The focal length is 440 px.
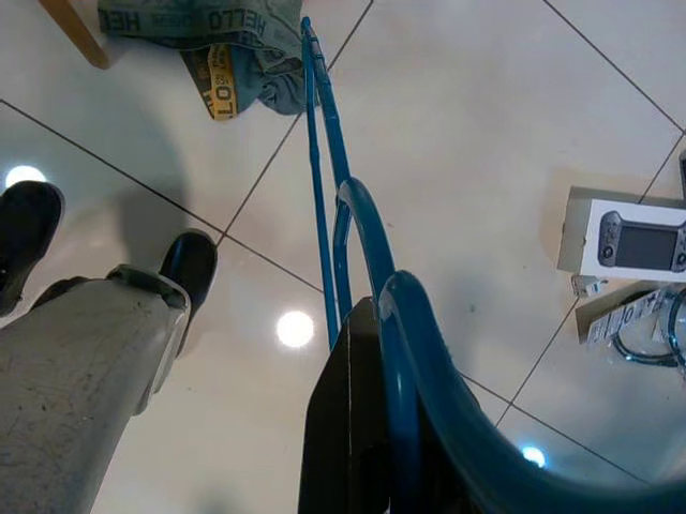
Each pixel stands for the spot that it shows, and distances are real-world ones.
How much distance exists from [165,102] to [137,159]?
0.087 metres

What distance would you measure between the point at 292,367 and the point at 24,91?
530mm

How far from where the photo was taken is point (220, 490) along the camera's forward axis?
0.693 meters

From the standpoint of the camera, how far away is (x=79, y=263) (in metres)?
0.609

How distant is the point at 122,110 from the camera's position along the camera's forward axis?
588mm

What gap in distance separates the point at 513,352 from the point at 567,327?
113mm

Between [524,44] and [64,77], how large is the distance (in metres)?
0.674

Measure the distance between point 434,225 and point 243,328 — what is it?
1.120 feet

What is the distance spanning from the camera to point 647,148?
2.501 feet

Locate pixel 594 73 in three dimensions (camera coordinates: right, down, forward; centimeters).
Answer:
(42.5, -29.4, 72.0)

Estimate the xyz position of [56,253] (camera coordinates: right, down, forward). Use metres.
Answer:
(-0.395, 0.006, 0.601)

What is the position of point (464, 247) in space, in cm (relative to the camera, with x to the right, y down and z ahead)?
(20.5, -0.2, 71.7)

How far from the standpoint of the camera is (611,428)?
84.9cm

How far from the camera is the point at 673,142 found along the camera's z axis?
76.9 centimetres

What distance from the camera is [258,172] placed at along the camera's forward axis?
0.634 m

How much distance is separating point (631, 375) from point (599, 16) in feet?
2.152

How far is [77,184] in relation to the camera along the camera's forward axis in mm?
594

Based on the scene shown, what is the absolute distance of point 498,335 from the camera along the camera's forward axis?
75.7 cm

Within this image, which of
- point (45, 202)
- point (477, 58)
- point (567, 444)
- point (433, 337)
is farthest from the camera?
point (567, 444)

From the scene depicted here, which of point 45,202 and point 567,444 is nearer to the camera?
point 45,202

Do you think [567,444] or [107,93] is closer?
[107,93]

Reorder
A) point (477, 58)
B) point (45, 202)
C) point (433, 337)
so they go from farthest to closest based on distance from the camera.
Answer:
point (477, 58) > point (45, 202) > point (433, 337)

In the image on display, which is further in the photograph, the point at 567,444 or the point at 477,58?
the point at 567,444
